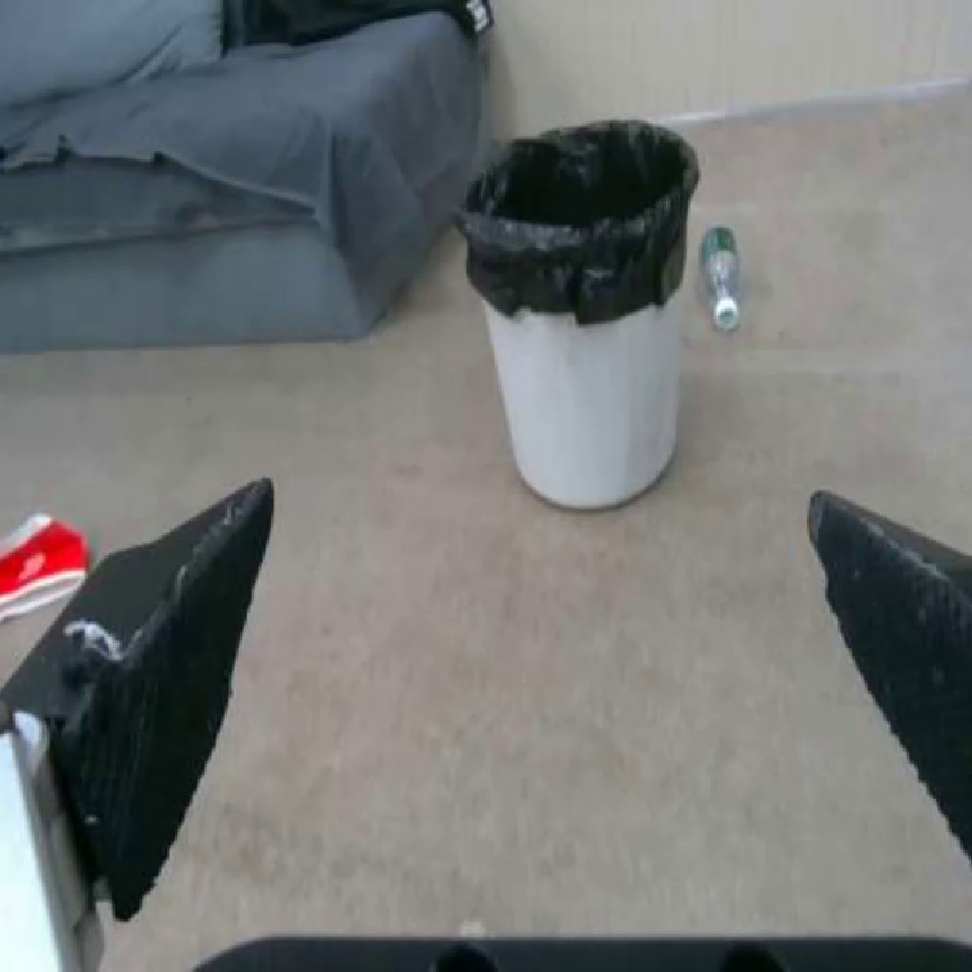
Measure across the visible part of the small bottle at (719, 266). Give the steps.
Actual size: about 14.2 cm
Edge pixels: (719, 227), (721, 329)
Size in the image = sqrt((721 - 719)^2 + (329 - 227)^2) = 102 px
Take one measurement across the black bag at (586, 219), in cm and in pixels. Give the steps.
Actual size: about 23.3 cm
Edge pixels: (464, 206), (685, 231)
Size in the image = sqrt((685 - 464)^2 + (231 - 206)^2) = 222 px
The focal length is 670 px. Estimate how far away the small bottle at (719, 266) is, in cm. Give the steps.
Distance from the camera = focal length * actual size / size in the image = 670 * 14.2 / 102 = 93.3 cm
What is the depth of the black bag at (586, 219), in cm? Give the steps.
Distance from the camera = focal length * actual size / size in the image = 670 * 23.3 / 222 = 70.3 cm
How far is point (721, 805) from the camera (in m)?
0.52
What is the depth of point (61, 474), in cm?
106.4
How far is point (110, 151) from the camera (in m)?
1.10
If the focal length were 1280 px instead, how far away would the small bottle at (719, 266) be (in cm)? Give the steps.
Distance from the camera = focal length * actual size / size in the image = 1280 * 14.2 / 102 = 178.2 cm
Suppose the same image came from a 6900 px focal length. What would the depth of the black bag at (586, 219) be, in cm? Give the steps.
Distance from the camera = focal length * actual size / size in the image = 6900 * 23.3 / 222 = 724.2 cm
